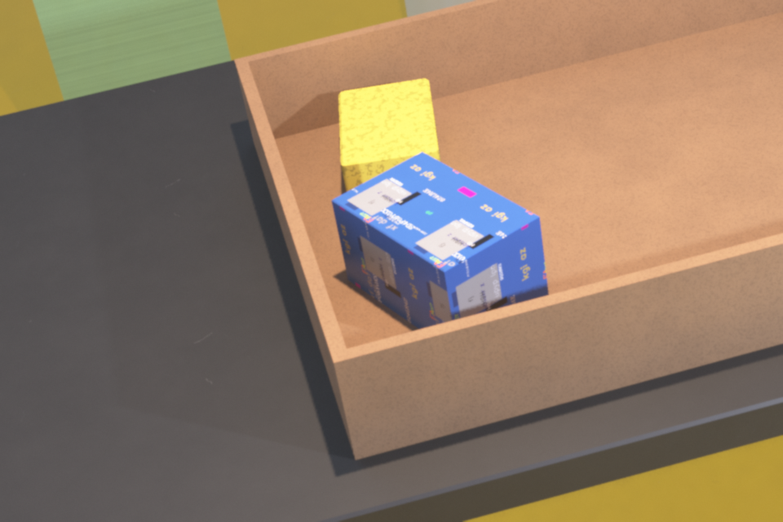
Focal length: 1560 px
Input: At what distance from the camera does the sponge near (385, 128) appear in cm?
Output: 115.4 centimeters.
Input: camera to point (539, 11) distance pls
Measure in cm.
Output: 123.8 centimeters.
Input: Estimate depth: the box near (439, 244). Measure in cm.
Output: 97.4 centimeters.
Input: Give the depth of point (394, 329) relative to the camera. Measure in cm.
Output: 102.1 centimeters.
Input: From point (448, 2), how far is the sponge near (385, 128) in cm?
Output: 128.0 centimeters.
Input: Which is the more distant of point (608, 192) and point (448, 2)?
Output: Point (448, 2).
